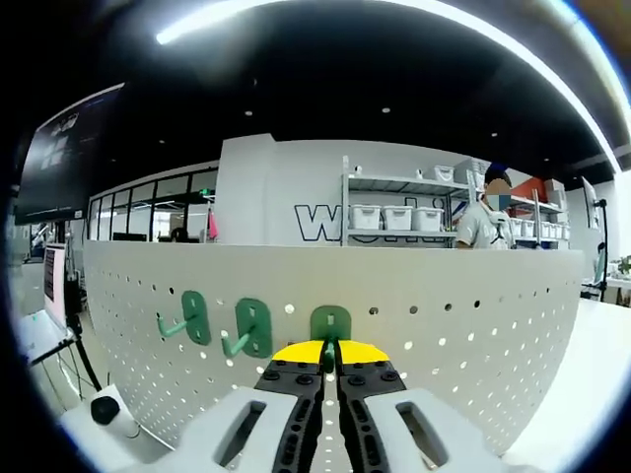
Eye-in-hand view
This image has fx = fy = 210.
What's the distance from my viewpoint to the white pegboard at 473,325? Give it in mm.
114 millimeters
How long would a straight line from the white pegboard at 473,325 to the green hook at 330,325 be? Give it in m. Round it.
0.10 meters
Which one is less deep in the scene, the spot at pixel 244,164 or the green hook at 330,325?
The green hook at 330,325
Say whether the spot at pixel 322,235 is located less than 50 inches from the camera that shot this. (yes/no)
No
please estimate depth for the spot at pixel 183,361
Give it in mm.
129 millimeters
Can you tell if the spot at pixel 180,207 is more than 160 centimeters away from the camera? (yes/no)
Yes
